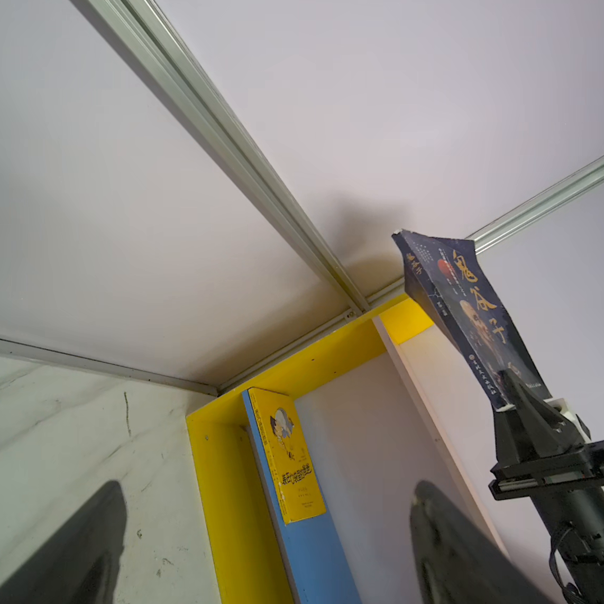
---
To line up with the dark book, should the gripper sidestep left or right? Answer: Right.
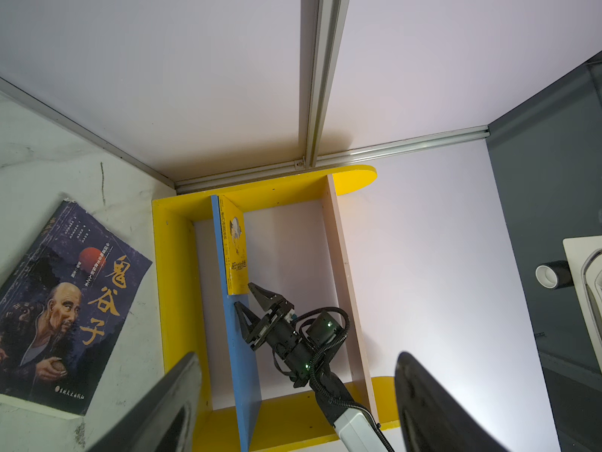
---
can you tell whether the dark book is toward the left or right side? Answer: Left.
